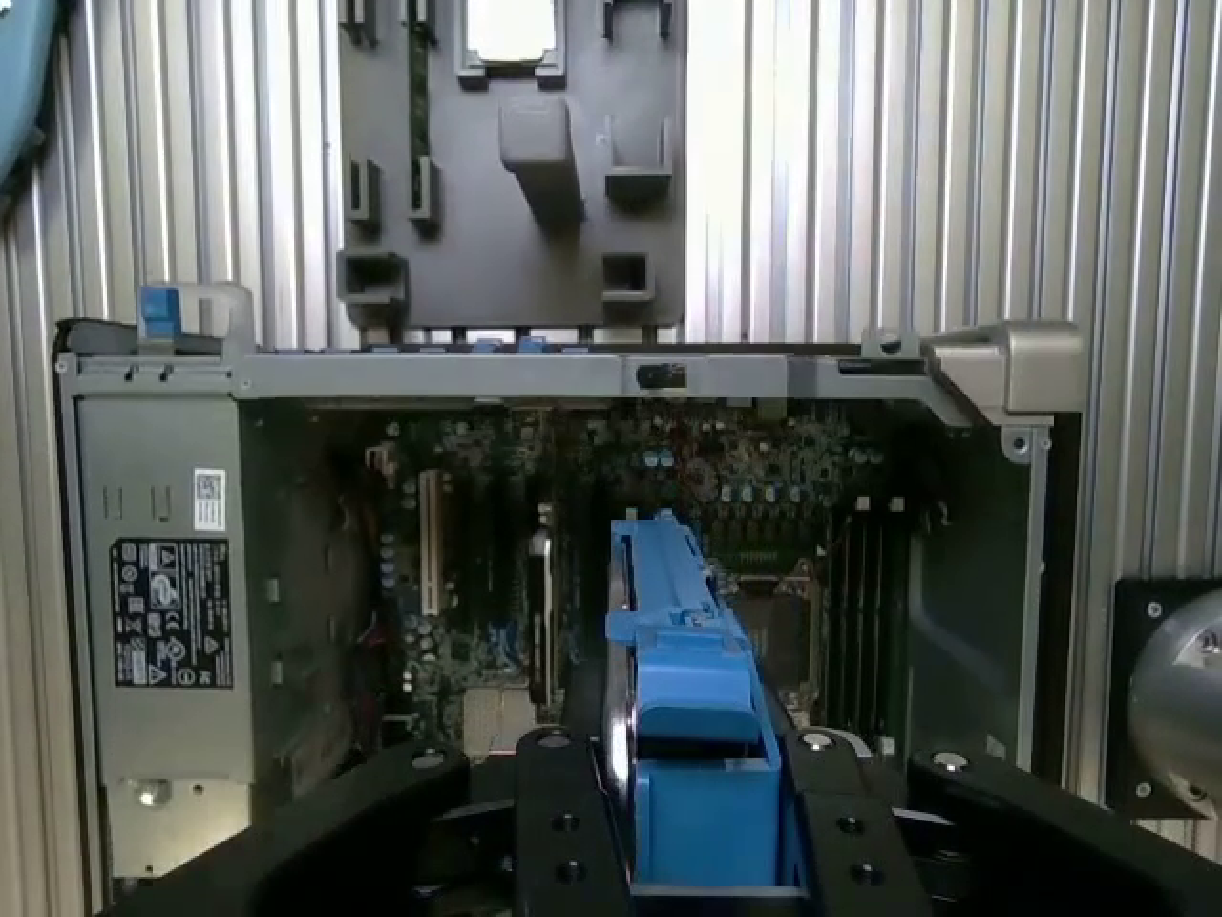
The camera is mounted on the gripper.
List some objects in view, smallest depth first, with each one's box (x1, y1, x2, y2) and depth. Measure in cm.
blue plastic object: [607, 514, 783, 886], 11.0 cm
blue plastic object: [139, 287, 183, 340], 30.5 cm
round silver metal part: [132, 779, 172, 808], 32.0 cm
round silver metal part: [1128, 592, 1222, 818], 45.2 cm
dark gray plastic holder: [338, 0, 685, 331], 45.4 cm

